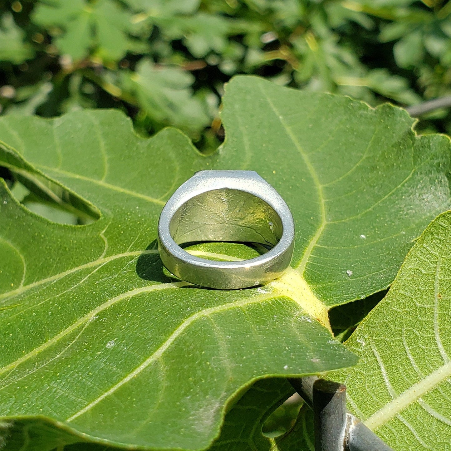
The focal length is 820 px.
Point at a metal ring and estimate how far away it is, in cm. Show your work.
Location: (227, 223)
Endpoints: (159, 226), (293, 231)
Span in pixels = sqrt((293 - 159)^2 + (231 - 226)^2) = 134 px
Actual span ≈ 2.4 cm
Distance from the camera = focal length * actual span / span in pixels = 820 * 2.4 / 134 = 14.7 cm
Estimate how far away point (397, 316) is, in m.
0.133
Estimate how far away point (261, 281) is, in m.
0.136
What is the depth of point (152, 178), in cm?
16.2
